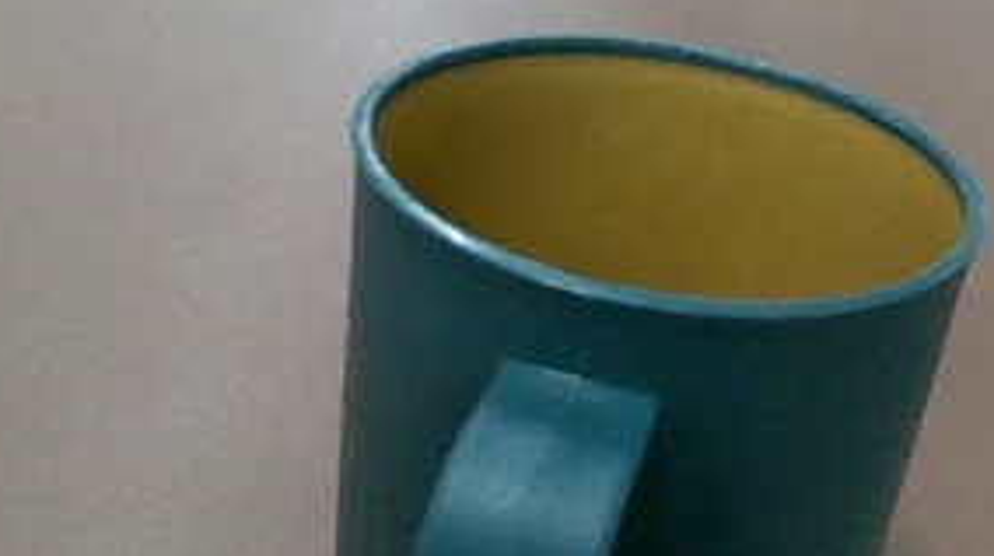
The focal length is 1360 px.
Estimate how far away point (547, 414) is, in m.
0.13
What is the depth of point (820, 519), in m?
0.15
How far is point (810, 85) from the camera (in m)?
0.20
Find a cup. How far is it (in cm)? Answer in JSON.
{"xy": [754, 260], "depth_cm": 20.6}
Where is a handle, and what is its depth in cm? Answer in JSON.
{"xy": [537, 480], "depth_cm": 12.1}
